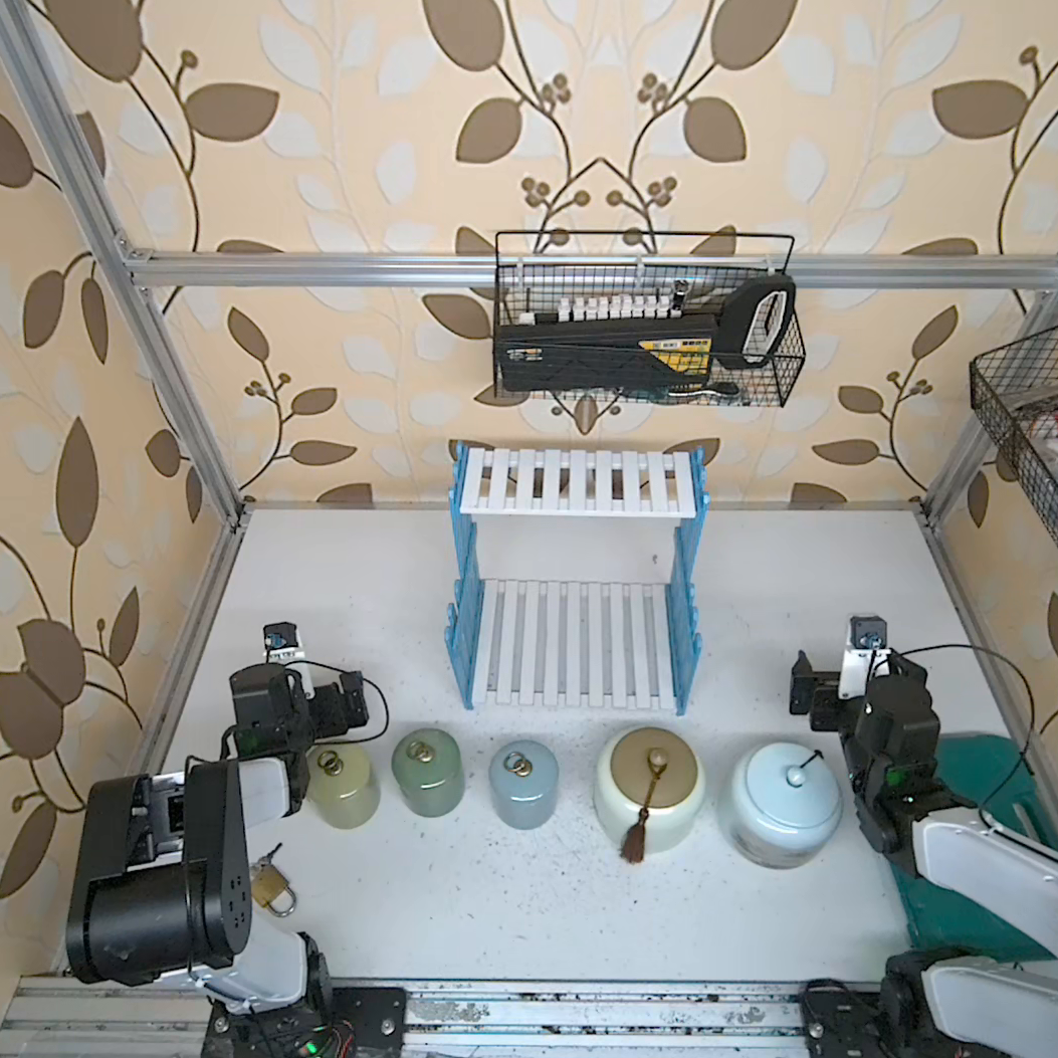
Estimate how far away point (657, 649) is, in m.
1.03
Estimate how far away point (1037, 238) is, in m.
0.92
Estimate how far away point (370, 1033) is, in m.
0.75
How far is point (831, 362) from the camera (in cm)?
105.4
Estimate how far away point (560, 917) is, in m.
0.83
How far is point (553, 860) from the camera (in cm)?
86.8
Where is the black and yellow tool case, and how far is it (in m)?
(752, 331), 0.884 m
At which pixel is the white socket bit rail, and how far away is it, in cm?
(571, 310), 84.5 cm
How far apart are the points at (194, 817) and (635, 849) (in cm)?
50.1
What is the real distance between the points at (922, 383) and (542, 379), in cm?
59.8
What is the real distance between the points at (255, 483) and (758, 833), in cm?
94.1
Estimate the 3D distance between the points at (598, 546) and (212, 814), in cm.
77.9
